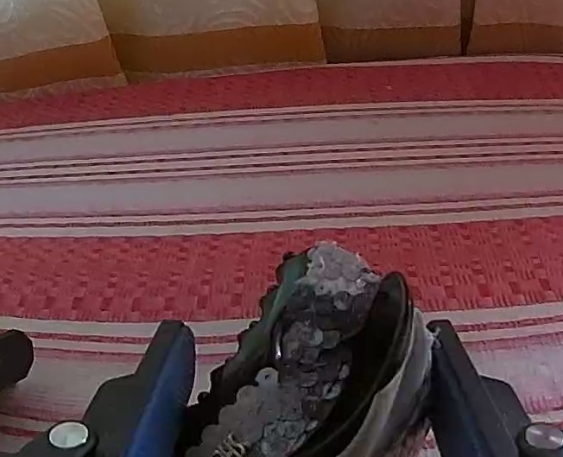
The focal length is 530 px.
Prompt: How far into the scene is the point at column 166, row 429, counting from the camera?
Options: 43.5cm | 20.2cm | 9.4cm | 93.7cm
Response: 9.4cm

Prompt: Would the point at column 395, row 385 be farther from the viewpoint than the point at column 231, row 41?
Options: No | Yes
Response: No

Prompt: distance the point at column 540, row 370 and the point at column 231, row 41
Options: 14.8cm | 20.9cm | 29.4cm
Response: 29.4cm

